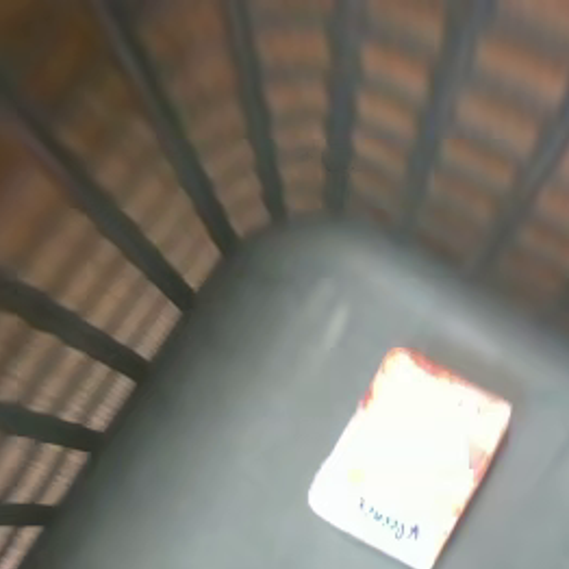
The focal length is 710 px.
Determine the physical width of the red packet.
5.9 cm
